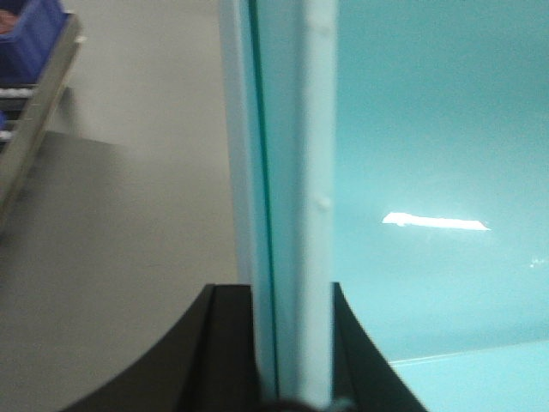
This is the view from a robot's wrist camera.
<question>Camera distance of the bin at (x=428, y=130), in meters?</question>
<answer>Approximately 0.179 m.</answer>
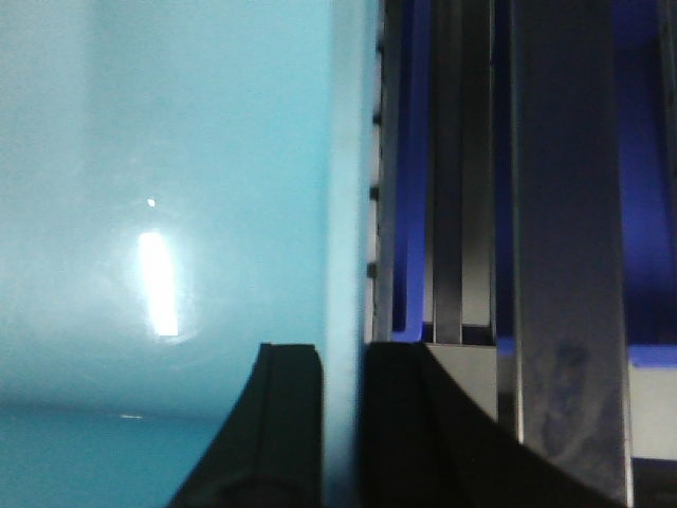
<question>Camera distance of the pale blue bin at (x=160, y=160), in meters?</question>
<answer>Approximately 0.217 m.</answer>
